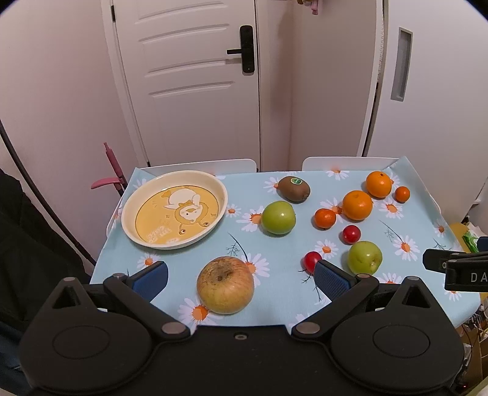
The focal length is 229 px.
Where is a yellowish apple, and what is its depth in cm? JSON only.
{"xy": [225, 285], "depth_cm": 25.1}
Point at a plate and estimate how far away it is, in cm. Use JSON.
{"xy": [131, 226], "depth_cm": 38.6}
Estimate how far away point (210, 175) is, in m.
0.450
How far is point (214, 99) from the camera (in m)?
1.182
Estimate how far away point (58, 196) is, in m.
0.672
